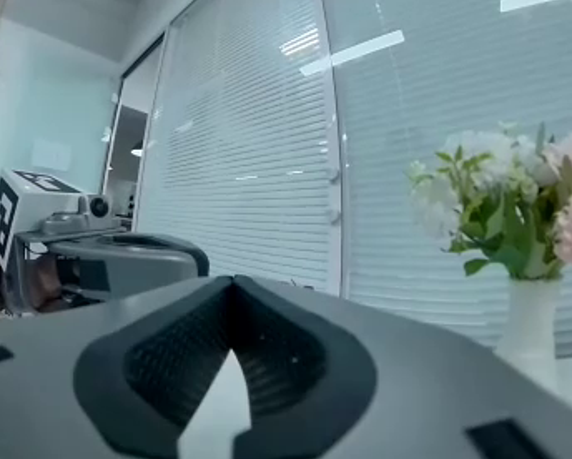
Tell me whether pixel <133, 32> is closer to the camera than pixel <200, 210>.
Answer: No.
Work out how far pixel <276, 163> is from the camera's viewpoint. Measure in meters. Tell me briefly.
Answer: The z-distance from the camera to pixel <276, 163> is 0.729 metres.
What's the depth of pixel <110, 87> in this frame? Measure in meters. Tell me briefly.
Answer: In camera coordinates, pixel <110, 87> has a depth of 1.673 metres.
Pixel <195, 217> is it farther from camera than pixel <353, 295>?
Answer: Yes.
